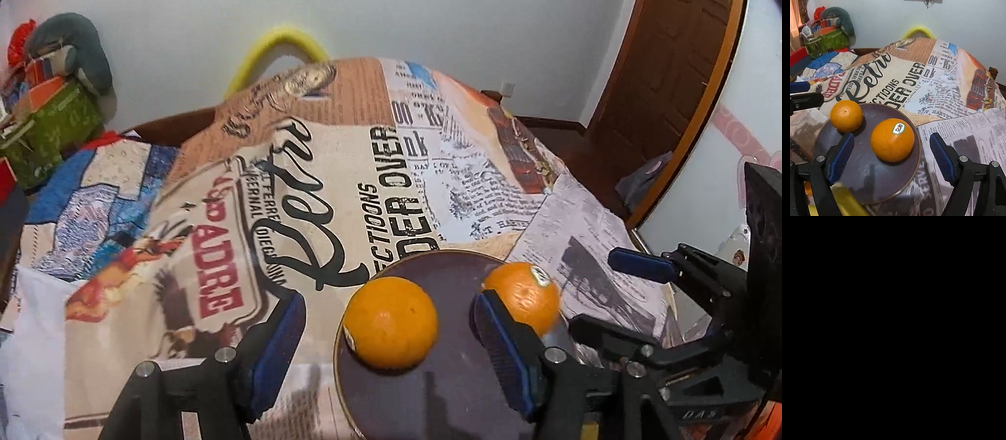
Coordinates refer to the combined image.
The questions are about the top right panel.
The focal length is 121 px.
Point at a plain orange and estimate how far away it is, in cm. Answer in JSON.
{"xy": [846, 115], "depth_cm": 19.9}
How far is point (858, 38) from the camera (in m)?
1.452
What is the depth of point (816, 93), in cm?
12.4
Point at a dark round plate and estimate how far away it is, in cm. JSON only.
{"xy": [864, 180], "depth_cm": 15.9}
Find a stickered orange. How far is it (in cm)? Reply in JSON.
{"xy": [892, 140], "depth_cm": 15.6}
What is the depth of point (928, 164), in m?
0.172
